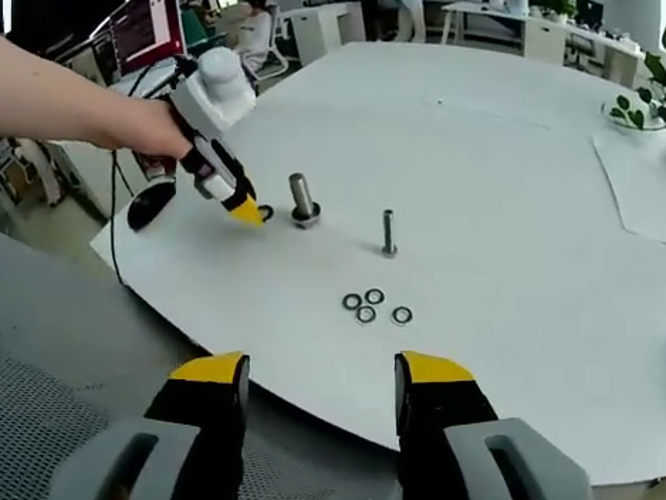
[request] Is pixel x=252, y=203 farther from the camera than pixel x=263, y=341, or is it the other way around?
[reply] pixel x=252, y=203
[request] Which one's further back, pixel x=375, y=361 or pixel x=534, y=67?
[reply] pixel x=534, y=67
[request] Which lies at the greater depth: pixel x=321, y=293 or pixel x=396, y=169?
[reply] pixel x=396, y=169
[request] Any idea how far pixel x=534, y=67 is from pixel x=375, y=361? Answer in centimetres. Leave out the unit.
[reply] 100.4
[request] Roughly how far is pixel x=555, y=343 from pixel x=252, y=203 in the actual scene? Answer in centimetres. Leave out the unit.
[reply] 35.3
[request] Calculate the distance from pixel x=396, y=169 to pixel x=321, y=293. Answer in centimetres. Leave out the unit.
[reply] 21.8
